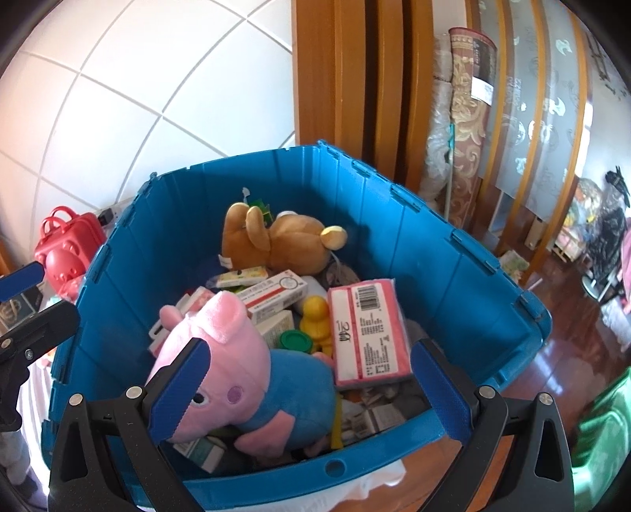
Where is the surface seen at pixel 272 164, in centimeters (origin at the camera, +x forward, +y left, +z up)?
(51.8, 8.8, 23.6)

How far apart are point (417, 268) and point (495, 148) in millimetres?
1052

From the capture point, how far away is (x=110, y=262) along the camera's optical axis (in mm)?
212

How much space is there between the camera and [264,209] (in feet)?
1.732

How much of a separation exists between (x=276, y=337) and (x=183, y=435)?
16.9 cm

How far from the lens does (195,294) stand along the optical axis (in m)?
0.298

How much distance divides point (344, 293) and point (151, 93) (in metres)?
0.823

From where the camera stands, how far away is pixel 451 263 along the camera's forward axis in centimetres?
22.4

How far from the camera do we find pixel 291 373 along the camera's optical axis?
0.195m

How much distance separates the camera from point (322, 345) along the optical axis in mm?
292

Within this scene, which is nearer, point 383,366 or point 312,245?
point 383,366

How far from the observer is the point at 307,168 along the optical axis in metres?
0.547

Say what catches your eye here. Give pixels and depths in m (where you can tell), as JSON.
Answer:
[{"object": "brown teddy bear", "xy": [275, 240], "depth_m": 0.350}, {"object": "pink pig plush", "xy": [236, 362], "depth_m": 0.150}, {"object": "blue plastic crate", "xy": [441, 252], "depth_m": 0.236}, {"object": "red bear-shaped case", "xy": [66, 248]}, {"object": "yellow duck toy", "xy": [316, 314], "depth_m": 0.297}]

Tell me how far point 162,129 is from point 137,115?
0.115 meters

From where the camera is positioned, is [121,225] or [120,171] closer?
[121,225]

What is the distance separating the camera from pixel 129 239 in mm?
272

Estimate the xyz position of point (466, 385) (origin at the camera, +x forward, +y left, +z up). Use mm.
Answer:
(67, -57, -43)

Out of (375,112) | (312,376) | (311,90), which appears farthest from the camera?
(375,112)
